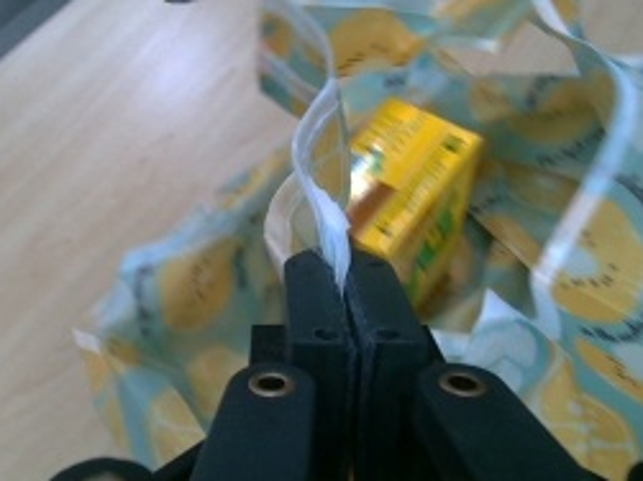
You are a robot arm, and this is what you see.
What's the spatial distance between the lemon-print bag located at (616, 264) and the yellow juice carton located at (411, 193)?
Answer:
Approx. 2.9 inches.
What's the spatial distance between the spot at (170, 67) and the spot at (142, 387)?
Answer:
Approx. 10.6 inches.
What's the spatial distance between the spot at (6, 246) and the spot at (24, 433)?
Answer:
Approx. 5.0 inches.
